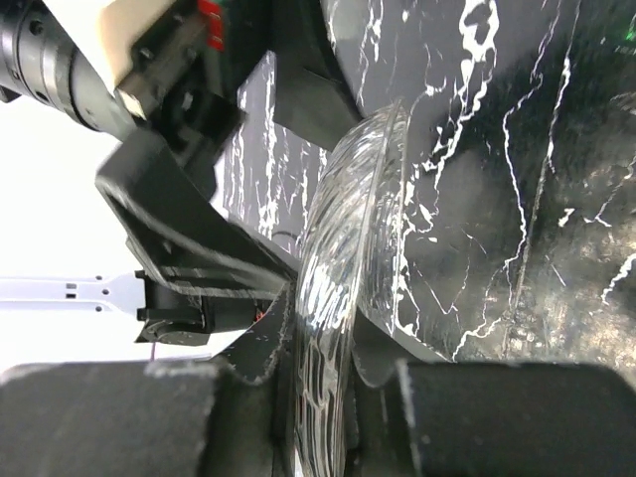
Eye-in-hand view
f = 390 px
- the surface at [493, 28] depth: 185 mm
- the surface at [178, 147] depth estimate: 164 mm
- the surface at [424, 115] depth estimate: 230 mm
